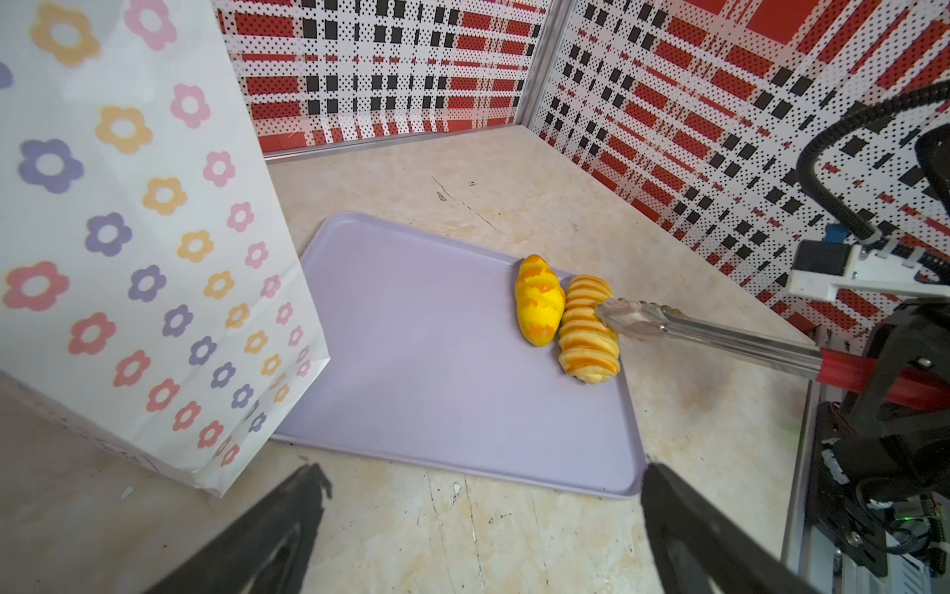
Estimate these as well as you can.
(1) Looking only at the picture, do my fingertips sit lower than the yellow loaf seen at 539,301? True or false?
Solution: True.
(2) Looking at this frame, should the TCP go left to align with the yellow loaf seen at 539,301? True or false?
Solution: False.
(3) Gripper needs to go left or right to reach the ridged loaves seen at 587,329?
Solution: Right, I think.
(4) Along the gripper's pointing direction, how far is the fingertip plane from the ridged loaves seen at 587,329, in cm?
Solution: 25.6 centimeters ahead.
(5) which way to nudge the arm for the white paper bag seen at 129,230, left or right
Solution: Left for the white paper bag seen at 129,230.
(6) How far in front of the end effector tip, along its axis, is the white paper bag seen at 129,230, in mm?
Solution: Roughly 54 millimeters.
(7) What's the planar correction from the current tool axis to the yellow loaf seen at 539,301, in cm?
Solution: It's 7.0 centimeters right and 9.3 centimeters down in the gripper's frame.
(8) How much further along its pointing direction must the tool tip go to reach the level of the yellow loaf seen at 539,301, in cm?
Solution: 28.1 centimeters more.
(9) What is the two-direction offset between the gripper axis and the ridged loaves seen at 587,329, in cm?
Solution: It's 12.2 centimeters right and 11.4 centimeters down.
